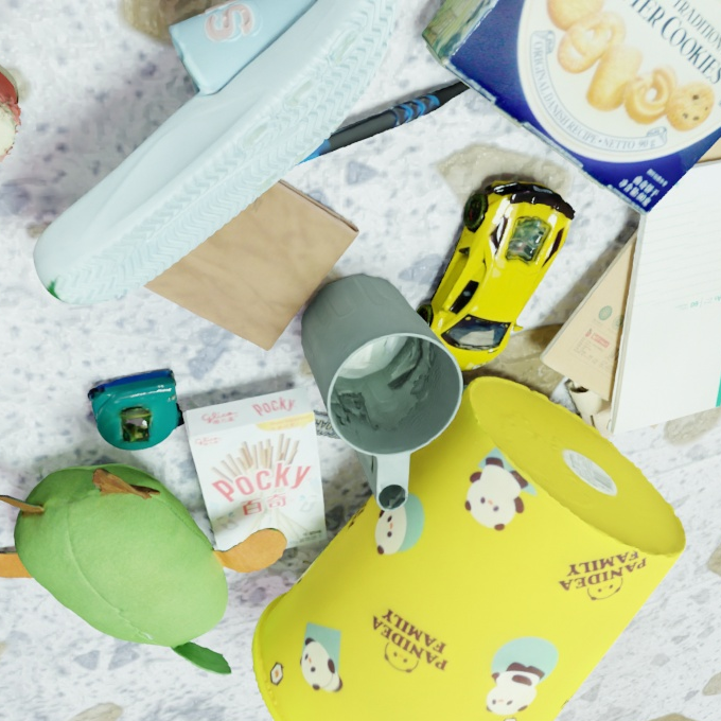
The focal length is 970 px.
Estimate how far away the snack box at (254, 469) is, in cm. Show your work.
Edge pixels: (262, 394), (292, 548)
Physical size ≈ 11.2 cm
Size in pixels = √((292 - 262)² + (548 - 394)²) = 157 px
Depth = focal length × physical size / size in pixels = 970 × 11.2 / 157 = 69.2 cm
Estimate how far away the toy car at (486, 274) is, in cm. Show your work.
Edge pixels: (558, 193), (461, 367)
Physical size ≈ 13.5 cm
Size in pixels = √((558 - 461)² + (367 - 193)²) = 199 px
Depth = focal length × physical size / size in pixels = 970 × 13.5 / 199 = 65.8 cm
